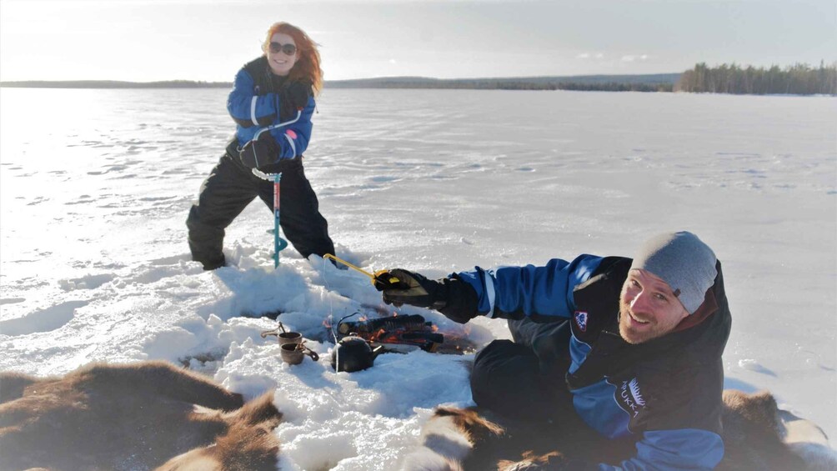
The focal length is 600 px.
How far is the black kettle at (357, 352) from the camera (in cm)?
343.4
